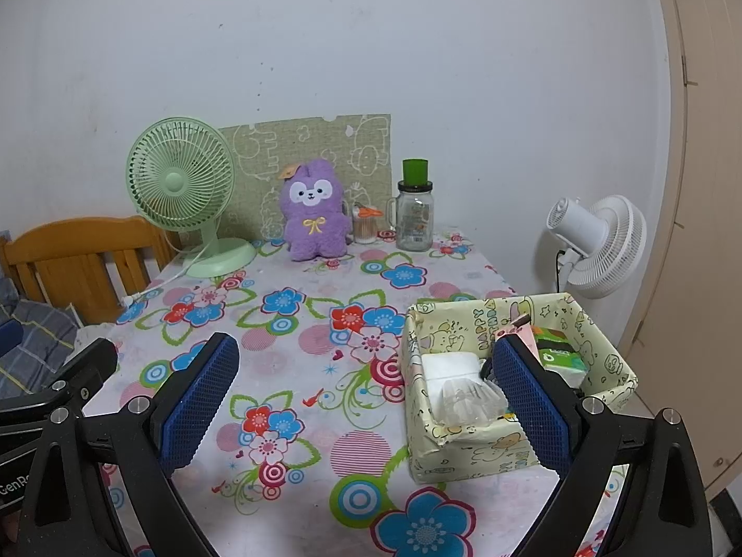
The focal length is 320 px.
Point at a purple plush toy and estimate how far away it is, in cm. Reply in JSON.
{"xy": [313, 215], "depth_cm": 64.1}
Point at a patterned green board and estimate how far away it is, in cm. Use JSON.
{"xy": [309, 145], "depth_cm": 70.4}
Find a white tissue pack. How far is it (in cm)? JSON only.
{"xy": [451, 367], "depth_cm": 30.0}
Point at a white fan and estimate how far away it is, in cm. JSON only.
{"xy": [598, 243], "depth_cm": 65.2}
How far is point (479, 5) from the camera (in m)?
0.591
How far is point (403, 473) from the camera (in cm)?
23.8
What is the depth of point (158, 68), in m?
0.575
